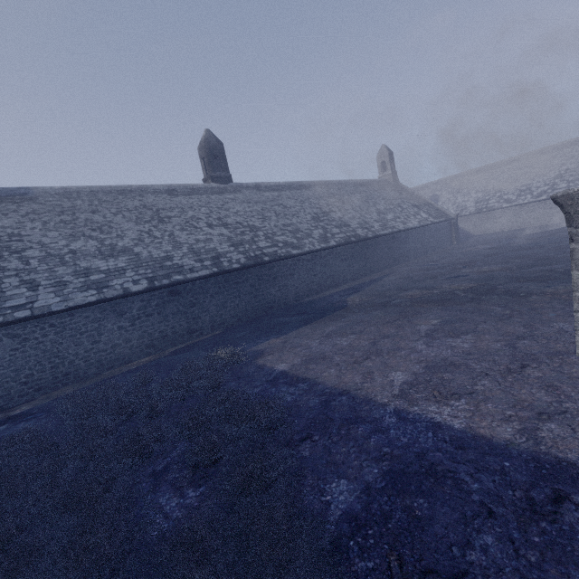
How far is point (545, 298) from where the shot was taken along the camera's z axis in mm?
9547

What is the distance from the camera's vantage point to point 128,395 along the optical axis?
8.07m

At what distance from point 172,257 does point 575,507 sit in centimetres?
1479

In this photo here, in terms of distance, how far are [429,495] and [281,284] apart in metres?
14.0

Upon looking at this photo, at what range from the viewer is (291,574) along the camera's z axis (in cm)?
284

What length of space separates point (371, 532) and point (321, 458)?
4.46 ft

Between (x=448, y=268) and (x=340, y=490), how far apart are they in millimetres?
18000

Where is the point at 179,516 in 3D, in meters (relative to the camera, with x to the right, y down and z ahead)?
(-1.54, 3.18, 4.06)

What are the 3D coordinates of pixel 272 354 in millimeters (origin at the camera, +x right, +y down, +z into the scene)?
(-561, 2166, 9695)

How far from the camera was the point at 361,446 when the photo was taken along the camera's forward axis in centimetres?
467

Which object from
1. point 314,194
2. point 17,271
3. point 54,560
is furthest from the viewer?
point 314,194

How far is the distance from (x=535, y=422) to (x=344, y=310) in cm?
913

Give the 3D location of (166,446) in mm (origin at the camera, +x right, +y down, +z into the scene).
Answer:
(-2440, 3124, 5762)

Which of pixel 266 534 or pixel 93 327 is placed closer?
pixel 266 534

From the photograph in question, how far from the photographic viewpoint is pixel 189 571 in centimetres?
299

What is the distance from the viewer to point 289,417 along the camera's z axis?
5.88 m

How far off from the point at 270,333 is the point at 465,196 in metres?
40.7

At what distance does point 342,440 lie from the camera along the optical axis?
4902 millimetres

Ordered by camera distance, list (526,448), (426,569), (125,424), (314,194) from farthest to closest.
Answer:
(314,194), (125,424), (526,448), (426,569)

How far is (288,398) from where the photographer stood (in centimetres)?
663

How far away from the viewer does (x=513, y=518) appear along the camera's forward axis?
3.14 meters

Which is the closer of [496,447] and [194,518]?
[194,518]

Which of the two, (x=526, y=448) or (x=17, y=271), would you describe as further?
(x=17, y=271)
